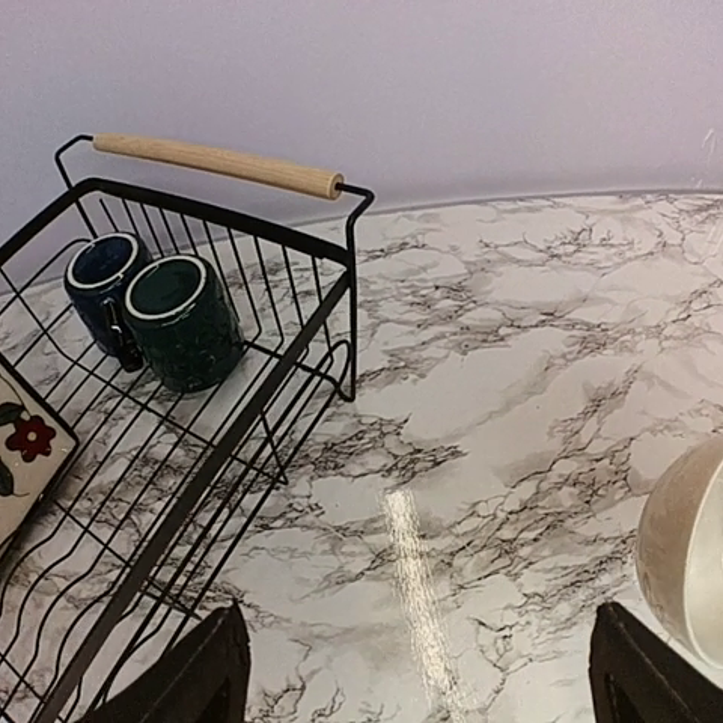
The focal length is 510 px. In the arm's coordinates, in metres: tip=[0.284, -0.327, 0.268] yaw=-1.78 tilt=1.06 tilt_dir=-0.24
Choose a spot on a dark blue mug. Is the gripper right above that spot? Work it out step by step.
Dark blue mug: at (104, 267)
Spot straight below the gripper: (405, 676)
Offset right in the picture ≈ -0.256 m
Offset up in the picture ≈ 0.283 m
Picture right, in the arm's axes = (cos(yaw), sin(yaw)) = (cos(-1.78), sin(-1.78)) = (-0.208, -0.978)
Picture up, in the arm's axes = (-sin(yaw), cos(yaw)) = (0.978, -0.208)
Move = offset right · picture right + offset up · picture up = -0.256 · (-0.208, -0.978) + 0.283 · (0.978, -0.208) = (0.330, 0.192) m
Target = tip + move = (0.284, -0.327) + (0.330, 0.192) = (0.614, -0.135) m
Length of the move = √(0.330² + 0.192²) = 0.382 m
Lined up (within 0.02 m)? 0.382 ≥ 0.02, so no
